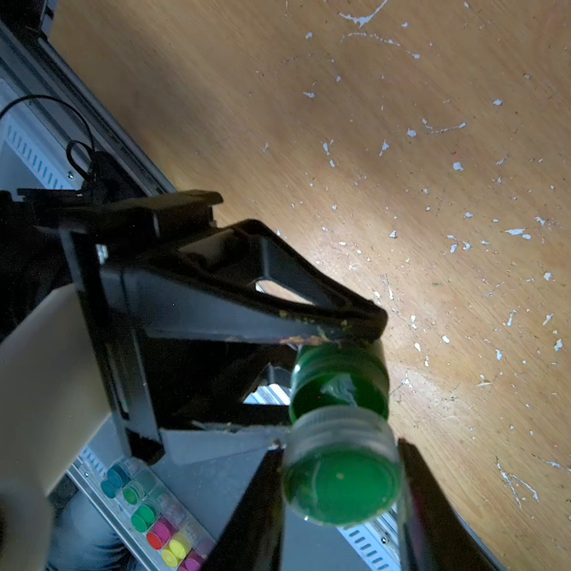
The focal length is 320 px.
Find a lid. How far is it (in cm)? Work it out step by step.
Pixel: (342, 465)
Opposite edges: (284, 465), (399, 465)
Size in the image = 399 - 284 = 115 px
True size ≈ 2.8 cm
Distance = focal length · true size / size in the image = 320 · 2.8 / 115 = 7.8 cm
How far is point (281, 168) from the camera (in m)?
0.333
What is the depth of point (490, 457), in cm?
33.3
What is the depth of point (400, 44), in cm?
27.1
